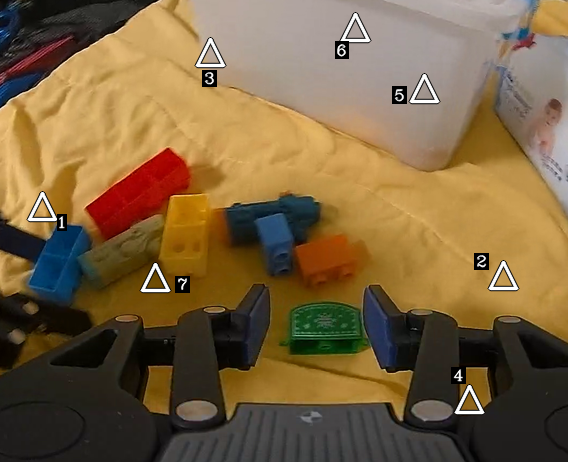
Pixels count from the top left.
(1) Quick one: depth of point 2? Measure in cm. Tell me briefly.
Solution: Approximately 21.6cm.
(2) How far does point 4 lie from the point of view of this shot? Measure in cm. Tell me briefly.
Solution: It's 17.4cm away.
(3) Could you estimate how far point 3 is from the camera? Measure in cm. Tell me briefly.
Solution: Looks like 33.2cm.
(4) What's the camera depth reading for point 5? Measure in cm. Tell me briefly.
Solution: Close to 22.7cm.
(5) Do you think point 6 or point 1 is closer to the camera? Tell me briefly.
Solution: Point 6 is nearer the lens.
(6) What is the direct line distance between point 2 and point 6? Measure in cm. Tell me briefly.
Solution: approx 17.9cm
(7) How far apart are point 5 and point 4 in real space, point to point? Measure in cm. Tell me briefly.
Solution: Straight line: 18.4cm.
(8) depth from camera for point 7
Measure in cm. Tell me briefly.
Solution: It's about 23.3cm away.
